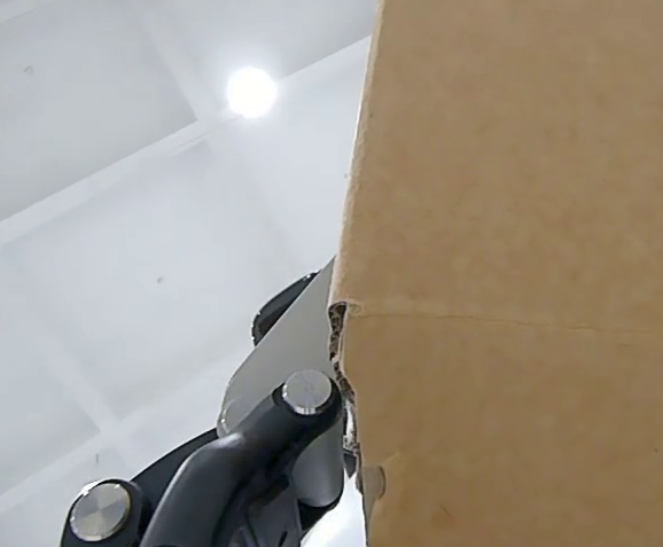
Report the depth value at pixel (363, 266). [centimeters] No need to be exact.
About 6 centimeters
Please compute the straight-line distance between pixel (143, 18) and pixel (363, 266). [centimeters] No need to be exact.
About 339 centimeters
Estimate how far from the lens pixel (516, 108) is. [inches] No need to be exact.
About 3 inches
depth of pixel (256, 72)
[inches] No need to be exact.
About 123 inches
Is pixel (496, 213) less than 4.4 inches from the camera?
Yes
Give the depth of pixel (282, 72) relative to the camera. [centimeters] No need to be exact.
About 316 centimeters
